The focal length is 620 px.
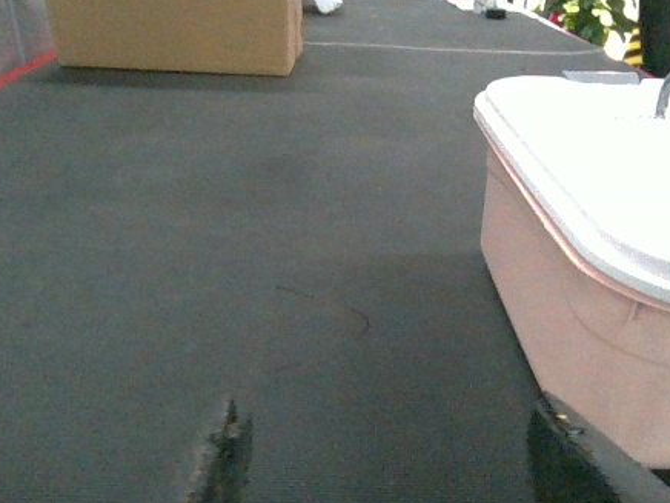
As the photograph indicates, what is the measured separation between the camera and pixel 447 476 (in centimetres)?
36.4

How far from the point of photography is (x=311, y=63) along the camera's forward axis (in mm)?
1322

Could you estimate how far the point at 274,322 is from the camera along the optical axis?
491 millimetres

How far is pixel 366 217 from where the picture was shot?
67.0 centimetres

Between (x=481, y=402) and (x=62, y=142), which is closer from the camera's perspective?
(x=481, y=402)

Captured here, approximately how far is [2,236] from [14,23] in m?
0.808

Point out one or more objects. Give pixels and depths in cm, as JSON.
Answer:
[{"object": "box", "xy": [629, 342], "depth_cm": 30.1}]

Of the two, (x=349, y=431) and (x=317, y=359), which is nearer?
(x=349, y=431)

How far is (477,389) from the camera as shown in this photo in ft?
1.404

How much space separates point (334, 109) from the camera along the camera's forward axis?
1.031 metres

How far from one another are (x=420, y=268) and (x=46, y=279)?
33.1 centimetres

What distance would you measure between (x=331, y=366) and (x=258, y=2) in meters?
0.888

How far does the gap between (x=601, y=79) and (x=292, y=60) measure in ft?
2.749

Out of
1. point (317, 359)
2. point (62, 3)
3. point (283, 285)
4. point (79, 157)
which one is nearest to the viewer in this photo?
point (317, 359)

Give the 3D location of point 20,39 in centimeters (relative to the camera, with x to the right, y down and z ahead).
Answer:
(-62.3, -42.1, 124.2)

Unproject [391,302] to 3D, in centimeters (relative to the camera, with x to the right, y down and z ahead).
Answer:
(4.7, 4.3, 52.0)

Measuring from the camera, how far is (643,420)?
1.058ft

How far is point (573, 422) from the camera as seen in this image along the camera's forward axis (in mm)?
88
